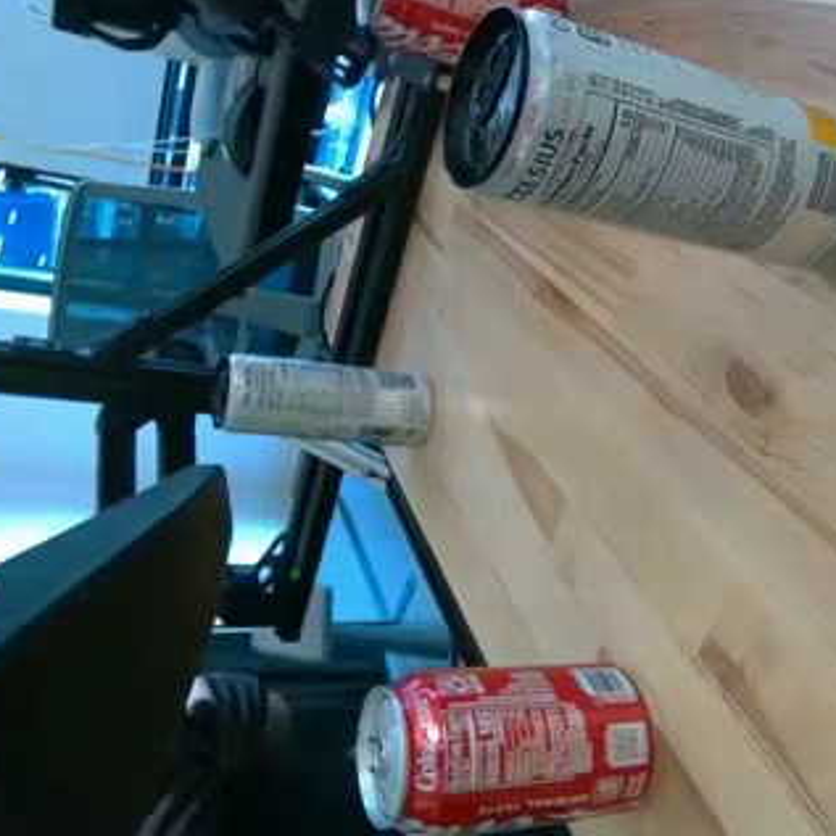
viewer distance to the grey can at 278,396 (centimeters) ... 63.0
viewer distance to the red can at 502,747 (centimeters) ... 34.8
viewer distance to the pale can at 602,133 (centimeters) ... 24.9
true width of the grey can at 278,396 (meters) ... 0.058
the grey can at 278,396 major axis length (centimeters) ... 16.2
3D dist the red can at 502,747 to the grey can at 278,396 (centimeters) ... 35.0
